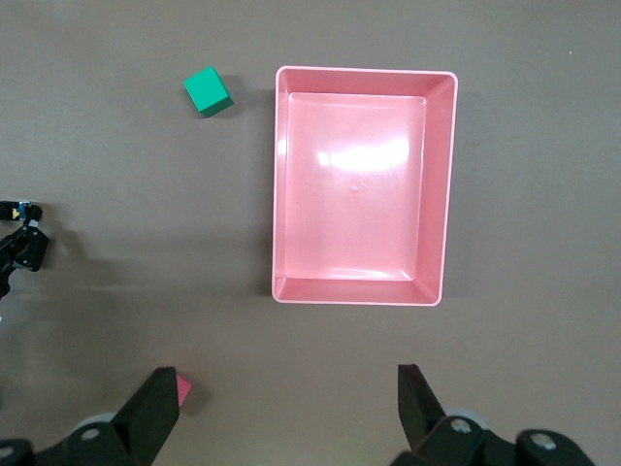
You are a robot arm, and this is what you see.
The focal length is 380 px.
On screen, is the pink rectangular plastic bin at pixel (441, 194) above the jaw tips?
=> Yes.
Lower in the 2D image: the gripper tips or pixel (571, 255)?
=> In the 2D image, the gripper tips appear lower than pixel (571, 255).
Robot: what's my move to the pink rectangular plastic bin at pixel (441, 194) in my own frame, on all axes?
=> Relative to the gripper's fingertips, the pink rectangular plastic bin is positioned 0.202 m to the right, 0.073 m up and 0.390 m forward.
